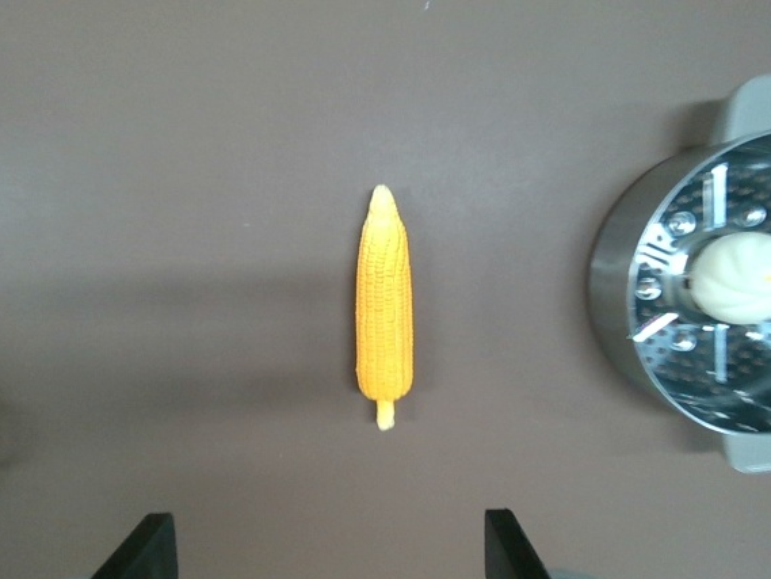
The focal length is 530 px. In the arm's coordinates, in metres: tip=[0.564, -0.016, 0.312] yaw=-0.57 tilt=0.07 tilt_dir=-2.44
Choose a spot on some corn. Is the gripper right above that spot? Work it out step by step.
Corn: pixel (385, 328)
Going straight down, the gripper lands at: (356, 341)
Error right in the picture ~ 0.023 m
Error up in the picture ~ 0.011 m
Picture right, in the arm's axes = (cos(yaw), sin(yaw)) = (cos(-0.57), sin(-0.57)) = (0.842, -0.540)
Picture up, in the arm's axes = (-sin(yaw), cos(yaw)) = (0.540, 0.842)
Move = error right * picture right + error up * picture up = 0.023 * (0.842, -0.540) + 0.011 * (0.540, 0.842) = (0.025, -0.003) m
New position = tip + move = (0.564, -0.016) + (0.025, -0.003) = (0.589, -0.019) m
Length of the move = sqrt(0.025**2 + (-0.003)**2) = 0.025 m
Lined up (within 0.02 m)? 0.025 >= 0.02, so no
